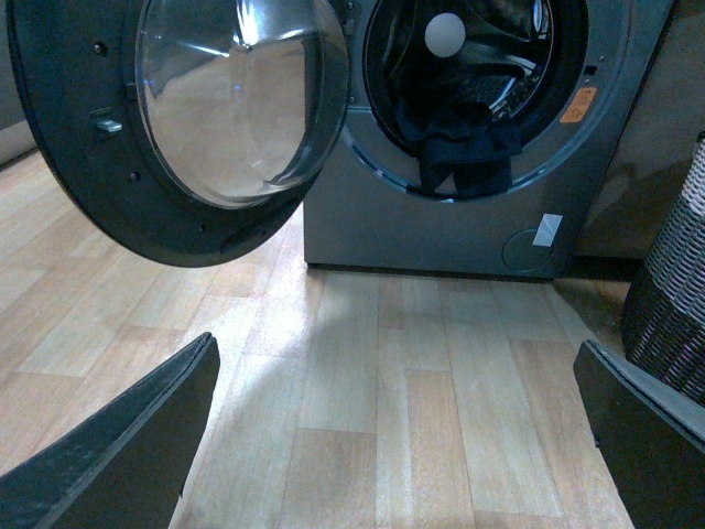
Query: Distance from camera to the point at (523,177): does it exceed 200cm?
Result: no
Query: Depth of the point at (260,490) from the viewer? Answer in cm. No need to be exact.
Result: ~61cm
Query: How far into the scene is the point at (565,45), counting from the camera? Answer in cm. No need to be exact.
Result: ~76cm
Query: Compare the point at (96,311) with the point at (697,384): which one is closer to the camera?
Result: the point at (697,384)
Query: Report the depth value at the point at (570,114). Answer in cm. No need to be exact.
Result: ~81cm
